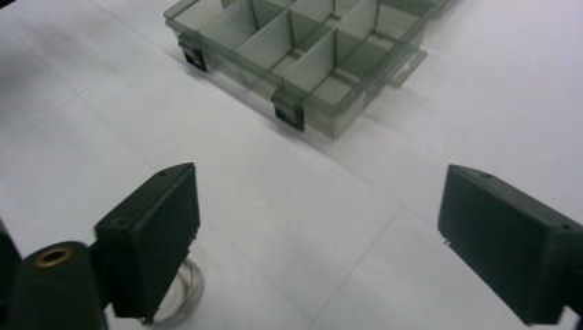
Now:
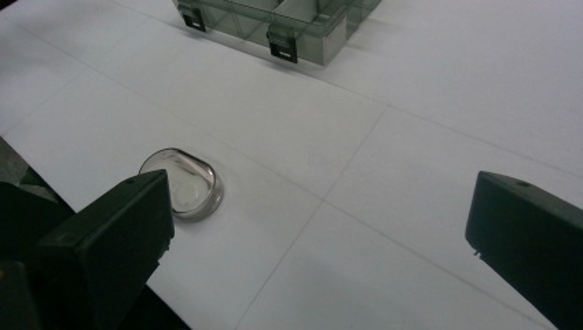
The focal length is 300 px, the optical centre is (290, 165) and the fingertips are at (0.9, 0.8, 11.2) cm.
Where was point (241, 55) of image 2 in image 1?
[242, 108]
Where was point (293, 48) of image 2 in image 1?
[300, 119]
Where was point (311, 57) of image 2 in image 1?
[320, 125]
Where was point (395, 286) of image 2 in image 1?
out of view
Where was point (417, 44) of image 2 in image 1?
[444, 126]
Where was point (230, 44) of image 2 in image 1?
[232, 92]
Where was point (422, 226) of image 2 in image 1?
out of view
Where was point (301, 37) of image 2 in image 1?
[311, 110]
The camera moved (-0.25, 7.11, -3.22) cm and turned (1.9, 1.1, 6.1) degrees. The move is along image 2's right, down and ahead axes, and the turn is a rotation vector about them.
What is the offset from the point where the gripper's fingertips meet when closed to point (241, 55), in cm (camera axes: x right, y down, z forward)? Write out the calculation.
Match in image 1: (242, 108)
Lens distortion: small
With the camera's turn undone = (242, 108) rotated by (-1.9, -1.1, -6.1) degrees = (231, 124)
Shift in y = 124 - 55 = 69 px
Pixels from centre = 124 - 165 = -41 px
Depth = (focal length · move down - pixels from centre · move ahead) / shift = (300 · 7.11 - (-41) · (-3.22)) / 69 = (2133 - 132.02) / 69 = 2000.98 / 69 = 29.0 cm
Right of the camera = (x - centre x) · depth / focal length = (241 - 290) · 29.0 / 300 = -4.7 cm
Down from the camera = (y - centre y) · depth / focal length = (55 - 165) · 29.0 / 300 = -10.6 cm
Offset = (right, down, depth) - fingertips = (-4.7, -10.6, 29.0) - (0.9, 0.8, 11.2) = (-5.6, -11.4, 17.8) cm
Between the fingers? no
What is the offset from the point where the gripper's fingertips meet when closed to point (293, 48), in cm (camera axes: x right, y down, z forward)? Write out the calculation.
Match in image 1: (300, 119)
Lens distortion: small
With the camera's turn undone = (300, 119) rotated by (-1.9, -1.1, -6.1) degrees = (290, 129)
Shift in y = 129 - 48 = 81 px
Pixels from centre = 129 - 165 = -36 px
Depth = (focal length · move down - pixels from centre · move ahead) / shift = (300 · 7.11 - (-36) · (-3.22)) / 81 = (2133 - 115.92) / 81 = 2017.08 / 81 = 24.9 cm
Right of the camera = (x - centre x) · depth / focal length = (293 - 290) · 24.9 / 300 = 0.2 cm
Down from the camera = (y - centre y) · depth / focal length = (48 - 165) · 24.9 / 300 = -9.7 cm
Offset = (right, down, depth) - fingertips = (0.2, -9.7, 24.9) - (0.9, 0.8, 11.2) = (-0.7, -10.5, 13.7) cm
Between the fingers? no
